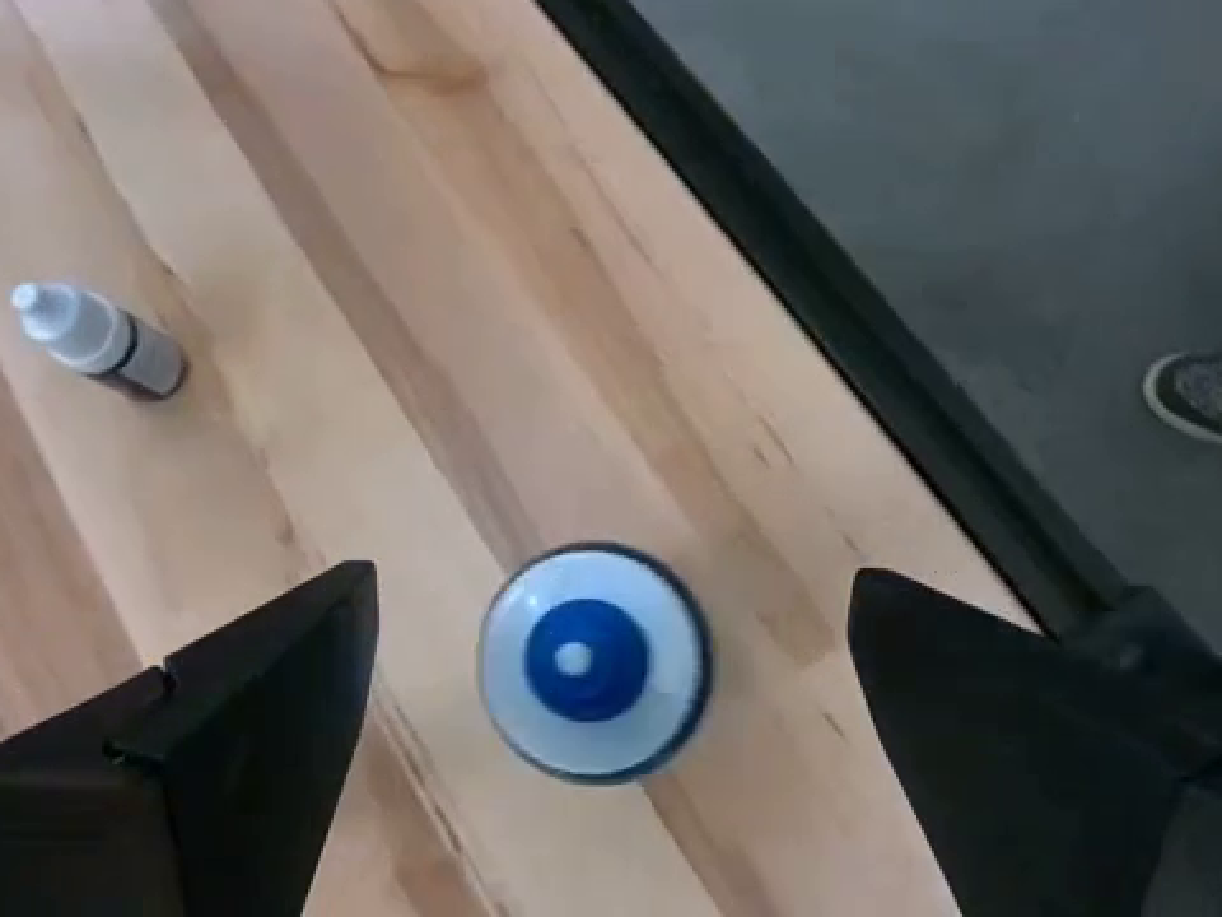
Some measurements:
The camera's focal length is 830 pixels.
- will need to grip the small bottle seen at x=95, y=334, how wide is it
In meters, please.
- 0.018 m
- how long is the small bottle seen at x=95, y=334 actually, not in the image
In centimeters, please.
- 4.4 cm
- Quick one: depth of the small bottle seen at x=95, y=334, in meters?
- 0.191 m
